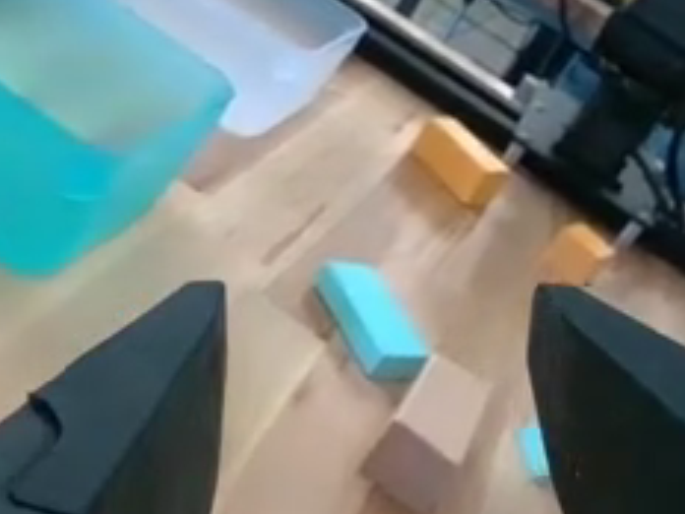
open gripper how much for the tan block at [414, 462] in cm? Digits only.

3.0

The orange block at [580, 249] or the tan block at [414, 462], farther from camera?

orange block

